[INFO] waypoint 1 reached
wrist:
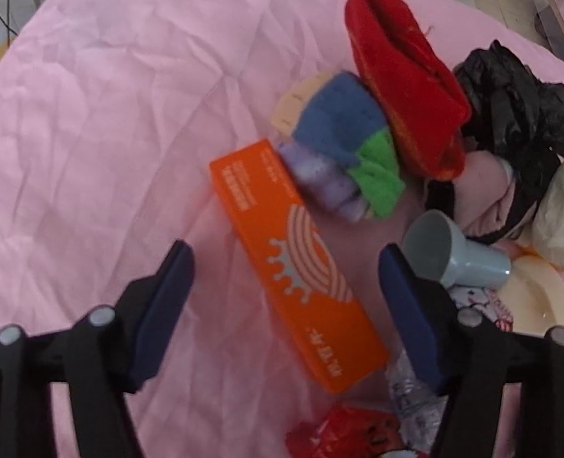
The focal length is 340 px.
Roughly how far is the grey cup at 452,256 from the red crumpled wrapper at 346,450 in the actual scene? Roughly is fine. 76 millimeters
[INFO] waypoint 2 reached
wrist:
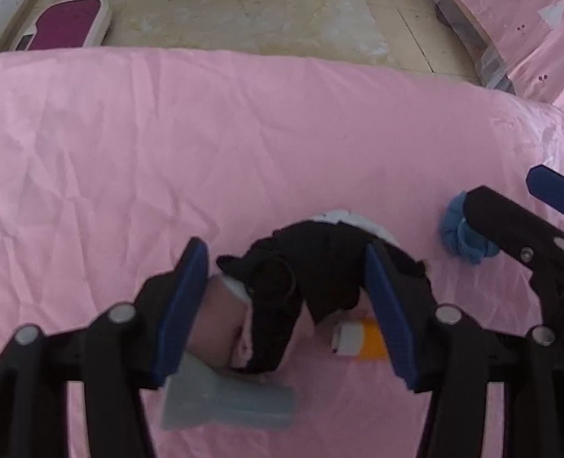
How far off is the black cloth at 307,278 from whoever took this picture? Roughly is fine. 119 millimeters
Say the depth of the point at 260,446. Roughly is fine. 120 millimeters
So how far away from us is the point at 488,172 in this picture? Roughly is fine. 177 millimeters
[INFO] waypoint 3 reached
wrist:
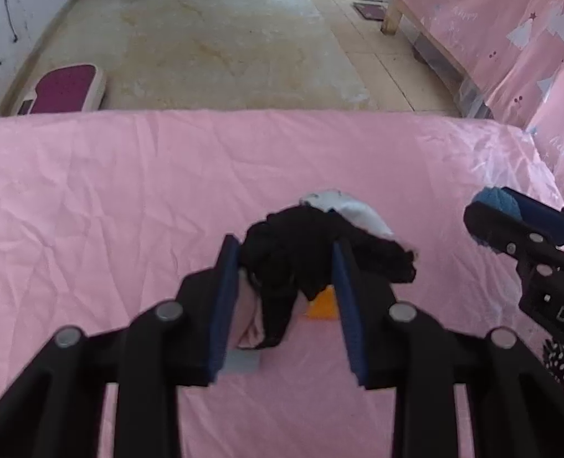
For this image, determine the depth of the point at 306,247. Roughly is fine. 125 millimeters
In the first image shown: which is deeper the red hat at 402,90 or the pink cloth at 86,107 the pink cloth
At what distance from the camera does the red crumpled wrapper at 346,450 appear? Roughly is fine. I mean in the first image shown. 96 millimeters
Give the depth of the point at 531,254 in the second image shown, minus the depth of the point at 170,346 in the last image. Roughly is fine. 28 millimeters
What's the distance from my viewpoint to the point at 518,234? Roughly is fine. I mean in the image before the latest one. 108 millimeters
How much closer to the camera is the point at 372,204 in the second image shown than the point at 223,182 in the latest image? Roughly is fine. 65 millimeters
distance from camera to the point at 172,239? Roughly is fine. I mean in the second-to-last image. 145 millimeters
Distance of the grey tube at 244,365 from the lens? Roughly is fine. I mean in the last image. 161 millimeters
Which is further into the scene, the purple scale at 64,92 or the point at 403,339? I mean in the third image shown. the purple scale at 64,92
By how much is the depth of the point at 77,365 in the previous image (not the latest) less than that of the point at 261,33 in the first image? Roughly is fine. 82 millimeters
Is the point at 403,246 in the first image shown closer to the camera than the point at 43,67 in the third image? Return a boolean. true
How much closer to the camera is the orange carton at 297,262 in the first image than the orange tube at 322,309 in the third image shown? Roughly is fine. 72 millimeters
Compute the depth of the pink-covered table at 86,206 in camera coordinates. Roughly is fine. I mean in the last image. 206 millimeters
